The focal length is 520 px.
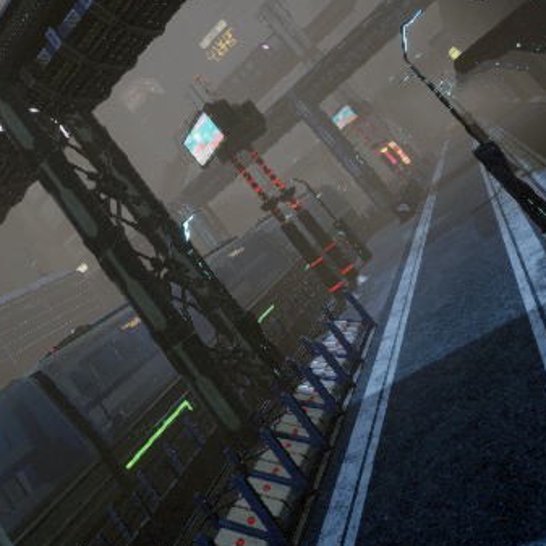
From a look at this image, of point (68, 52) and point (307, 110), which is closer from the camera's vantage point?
point (68, 52)

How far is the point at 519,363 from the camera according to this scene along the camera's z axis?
8.60 m

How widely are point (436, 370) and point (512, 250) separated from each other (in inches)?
189

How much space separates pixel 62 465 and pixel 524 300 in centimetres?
1098

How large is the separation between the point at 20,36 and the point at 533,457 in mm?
13218

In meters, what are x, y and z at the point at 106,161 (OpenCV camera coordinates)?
(-5.23, -3.50, 15.34)

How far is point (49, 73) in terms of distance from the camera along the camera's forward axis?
12.3 metres

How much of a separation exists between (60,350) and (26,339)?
30.0m

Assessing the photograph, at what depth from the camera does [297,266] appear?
27932mm

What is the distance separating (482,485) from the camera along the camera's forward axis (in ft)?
22.1

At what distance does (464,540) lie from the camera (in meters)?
6.17

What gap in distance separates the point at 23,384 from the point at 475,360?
10.1m

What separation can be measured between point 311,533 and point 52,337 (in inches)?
1565

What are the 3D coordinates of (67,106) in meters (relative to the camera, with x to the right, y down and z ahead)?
(-5.80, -4.70, 13.46)

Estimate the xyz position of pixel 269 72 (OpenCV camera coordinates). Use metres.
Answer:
(-0.50, -25.66, 63.91)

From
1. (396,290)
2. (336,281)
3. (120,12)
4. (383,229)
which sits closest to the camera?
(120,12)

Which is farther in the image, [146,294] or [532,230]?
[532,230]

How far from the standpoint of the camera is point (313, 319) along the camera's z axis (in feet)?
72.8

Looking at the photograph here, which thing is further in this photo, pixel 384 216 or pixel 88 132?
pixel 384 216

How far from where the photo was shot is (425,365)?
10.9 m

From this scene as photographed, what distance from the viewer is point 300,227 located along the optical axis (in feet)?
105

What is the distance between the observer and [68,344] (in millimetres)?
14835

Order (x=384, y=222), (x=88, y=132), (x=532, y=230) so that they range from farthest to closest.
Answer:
(x=384, y=222)
(x=88, y=132)
(x=532, y=230)
